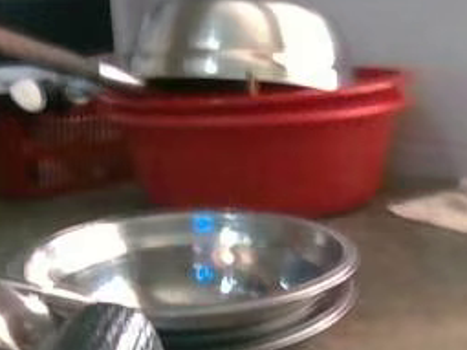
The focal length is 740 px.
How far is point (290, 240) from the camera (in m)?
0.39
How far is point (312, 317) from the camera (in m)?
0.33
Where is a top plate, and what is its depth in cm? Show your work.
Pixel: (204, 268)
Edge pixels: (8, 271), (354, 271)
Span in the image = 354 − 8 = 346 px
True span ≈ 17.0 cm
Distance = focal length × true span / span in the image = 740 × 17.0 / 346 = 36.4 cm
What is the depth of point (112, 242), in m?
0.40
